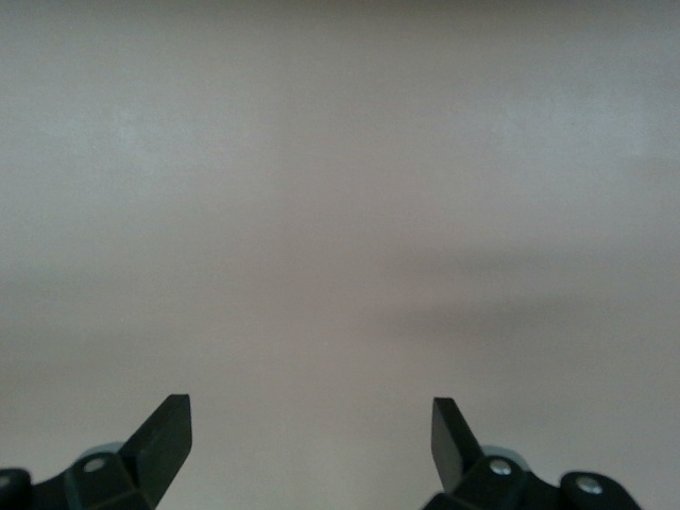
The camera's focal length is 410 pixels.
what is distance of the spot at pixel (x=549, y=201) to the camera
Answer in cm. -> Approx. 54.9cm.
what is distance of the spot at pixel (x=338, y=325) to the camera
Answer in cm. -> Approx. 56.7cm.
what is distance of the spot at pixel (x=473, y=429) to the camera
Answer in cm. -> Approx. 60.2cm.
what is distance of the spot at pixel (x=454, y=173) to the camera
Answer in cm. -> Approx. 53.9cm.
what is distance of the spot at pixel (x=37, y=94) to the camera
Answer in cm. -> Approx. 50.2cm.
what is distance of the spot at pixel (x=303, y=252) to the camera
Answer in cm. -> Approx. 54.8cm.
